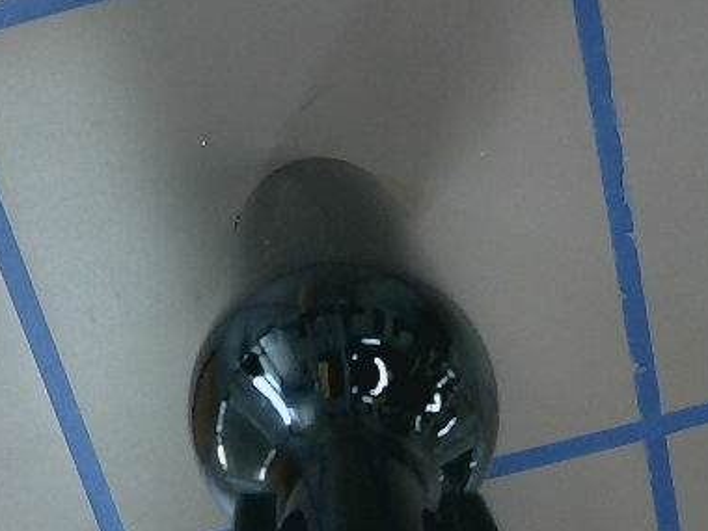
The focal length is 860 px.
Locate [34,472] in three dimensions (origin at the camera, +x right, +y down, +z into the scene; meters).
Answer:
(-0.138, 0.089, 0.367)

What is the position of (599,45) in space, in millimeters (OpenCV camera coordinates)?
(93, -84, 334)

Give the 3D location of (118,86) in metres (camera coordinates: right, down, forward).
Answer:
(-0.089, -0.068, 0.319)

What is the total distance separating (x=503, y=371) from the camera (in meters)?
0.375

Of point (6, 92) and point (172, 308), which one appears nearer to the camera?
point (6, 92)

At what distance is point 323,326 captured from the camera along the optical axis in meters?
0.191

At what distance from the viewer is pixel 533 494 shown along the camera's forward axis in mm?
395

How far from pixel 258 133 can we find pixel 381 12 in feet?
0.214

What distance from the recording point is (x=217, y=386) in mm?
194

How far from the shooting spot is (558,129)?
34.3 centimetres

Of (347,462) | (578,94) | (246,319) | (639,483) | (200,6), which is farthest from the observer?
(639,483)

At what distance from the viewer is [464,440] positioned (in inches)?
7.79

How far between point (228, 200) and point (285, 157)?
0.094 ft

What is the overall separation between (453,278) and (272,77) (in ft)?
0.362

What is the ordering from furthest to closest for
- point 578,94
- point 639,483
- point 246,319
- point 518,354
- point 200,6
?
point 639,483 → point 518,354 → point 578,94 → point 200,6 → point 246,319

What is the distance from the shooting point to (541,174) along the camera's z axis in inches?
13.71

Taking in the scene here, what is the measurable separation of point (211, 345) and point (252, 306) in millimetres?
14

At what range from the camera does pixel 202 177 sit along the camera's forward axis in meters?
0.334

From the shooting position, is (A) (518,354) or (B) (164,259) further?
(A) (518,354)

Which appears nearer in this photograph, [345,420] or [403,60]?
[345,420]

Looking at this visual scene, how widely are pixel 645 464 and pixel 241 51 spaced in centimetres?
25.3

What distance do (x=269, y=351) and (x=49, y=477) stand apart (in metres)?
0.223

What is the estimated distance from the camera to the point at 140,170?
331mm
